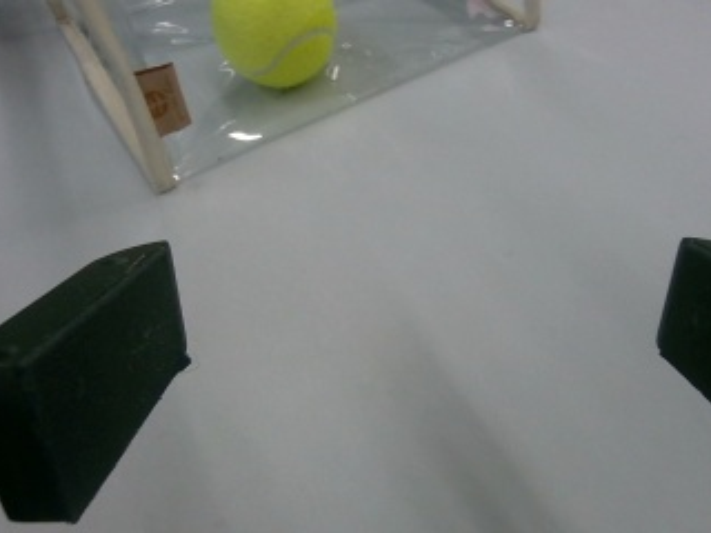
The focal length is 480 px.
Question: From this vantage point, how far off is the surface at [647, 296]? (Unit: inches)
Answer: 7.2 inches

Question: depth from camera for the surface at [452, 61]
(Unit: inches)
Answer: 11.3 inches

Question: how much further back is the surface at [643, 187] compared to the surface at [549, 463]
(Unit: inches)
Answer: 2.4 inches

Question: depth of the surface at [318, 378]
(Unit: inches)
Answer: 7.1 inches

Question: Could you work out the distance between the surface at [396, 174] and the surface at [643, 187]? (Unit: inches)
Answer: 4.5 inches

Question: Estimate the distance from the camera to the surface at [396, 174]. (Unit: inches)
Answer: 9.3 inches

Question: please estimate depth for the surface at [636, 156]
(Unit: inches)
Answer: 8.9 inches

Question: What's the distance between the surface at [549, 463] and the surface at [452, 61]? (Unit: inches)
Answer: 9.1 inches

